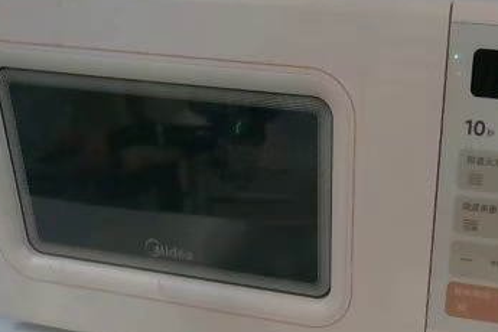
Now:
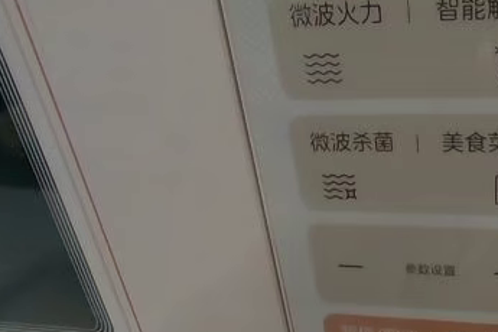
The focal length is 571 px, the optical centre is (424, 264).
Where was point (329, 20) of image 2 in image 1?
[482, 163]
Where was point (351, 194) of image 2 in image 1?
[474, 228]
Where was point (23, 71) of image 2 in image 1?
[341, 161]
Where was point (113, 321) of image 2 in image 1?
[332, 280]
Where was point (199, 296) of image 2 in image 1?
[388, 268]
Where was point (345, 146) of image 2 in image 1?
[476, 209]
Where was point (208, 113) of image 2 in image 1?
[421, 189]
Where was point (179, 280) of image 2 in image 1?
[381, 260]
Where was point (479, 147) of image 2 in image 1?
out of view
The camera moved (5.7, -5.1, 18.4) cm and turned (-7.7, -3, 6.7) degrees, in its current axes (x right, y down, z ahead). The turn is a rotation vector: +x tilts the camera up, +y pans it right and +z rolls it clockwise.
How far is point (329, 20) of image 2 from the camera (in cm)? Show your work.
Match in image 1: (482, 163)
Lens distortion: small
With the camera's turn undone = (482, 163) rotated by (7.7, 3, -6.7) degrees = (498, 72)
Disparity in x = 498 - 329 = 169 px
Pixels from centre = 498 - 424 = 74 px
Depth = (focal length * move right - pixels from centre * move ahead) / disparity = (571 * 5.7 - 74 * 18.4) / 169 = (3254.7 - 1361.6) / 169 = 1893.1 / 169 = 11.2 cm
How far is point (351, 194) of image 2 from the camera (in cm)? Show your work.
Match in image 1: (474, 228)
Lens distortion: small
With the camera's turn undone = (474, 228) rotated by (7.7, 3, -6.7) degrees = (496, 142)
Disparity in x = 496 - 351 = 145 px
Pixels from centre = 496 - 424 = 72 px
Depth = (focal length * move right - pixels from centre * move ahead) / disparity = (571 * 5.7 - 72 * 18.4) / 145 = (3254.7 - 1324.8) / 145 = 1929.9 / 145 = 13.3 cm
